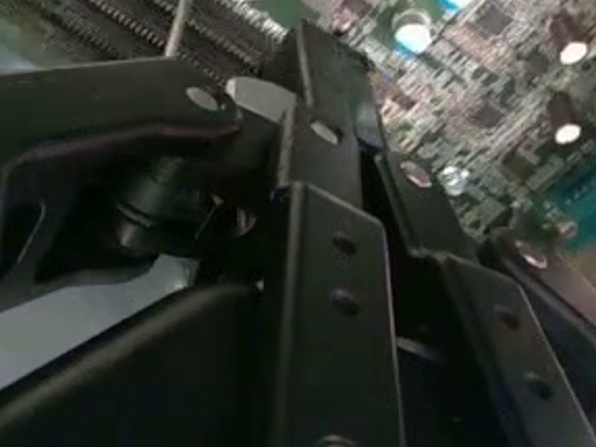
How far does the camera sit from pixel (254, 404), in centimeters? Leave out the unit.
7.2
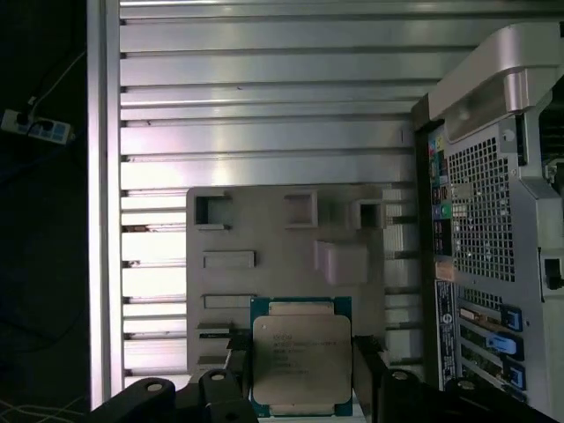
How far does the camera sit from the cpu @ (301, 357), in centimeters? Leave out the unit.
14.4
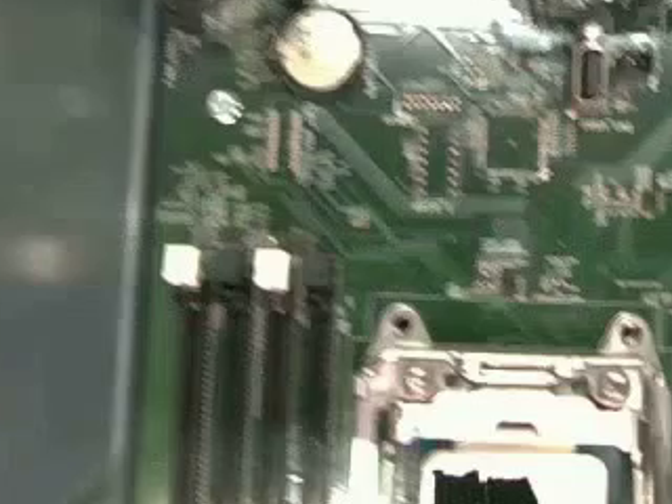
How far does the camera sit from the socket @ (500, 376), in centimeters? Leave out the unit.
19.7
